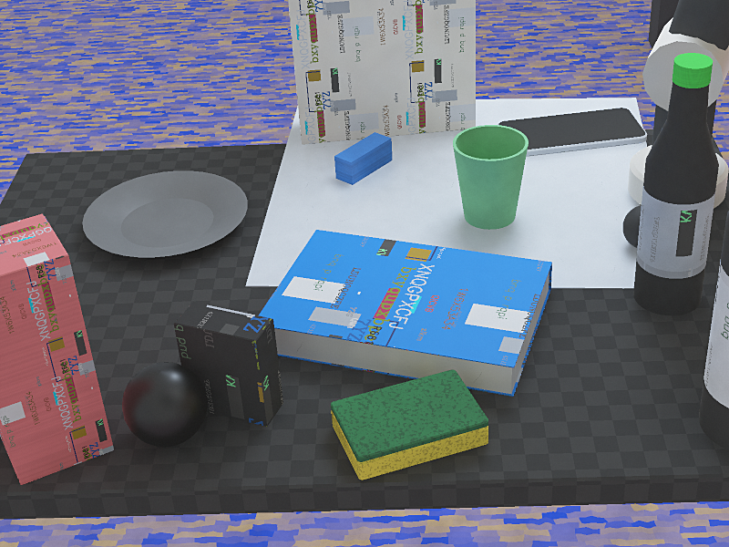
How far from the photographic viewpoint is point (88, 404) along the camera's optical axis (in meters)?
0.913

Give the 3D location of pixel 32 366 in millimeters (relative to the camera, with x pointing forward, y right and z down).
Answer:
(872, -244, 69)

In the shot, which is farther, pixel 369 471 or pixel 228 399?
pixel 228 399

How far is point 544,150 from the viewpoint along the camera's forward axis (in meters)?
1.301

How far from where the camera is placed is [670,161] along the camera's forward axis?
976mm

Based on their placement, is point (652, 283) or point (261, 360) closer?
point (261, 360)

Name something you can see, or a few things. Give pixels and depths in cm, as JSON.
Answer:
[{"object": "sponge", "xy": [408, 424], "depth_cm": 91.7}, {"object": "box", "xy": [232, 361], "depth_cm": 93.4}]

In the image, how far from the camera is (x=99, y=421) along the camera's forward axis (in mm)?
927

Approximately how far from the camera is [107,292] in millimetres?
1132

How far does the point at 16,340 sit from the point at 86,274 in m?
0.308

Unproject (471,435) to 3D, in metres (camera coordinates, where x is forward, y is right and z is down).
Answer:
(0.917, 0.083, 0.125)

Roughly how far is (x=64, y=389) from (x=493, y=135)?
514mm

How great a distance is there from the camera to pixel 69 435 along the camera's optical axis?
3.015 ft

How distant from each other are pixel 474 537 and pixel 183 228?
889mm

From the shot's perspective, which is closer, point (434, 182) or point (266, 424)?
point (266, 424)

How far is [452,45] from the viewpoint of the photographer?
4.271 feet

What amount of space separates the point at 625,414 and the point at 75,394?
1.419 ft

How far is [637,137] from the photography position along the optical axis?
1.310 m
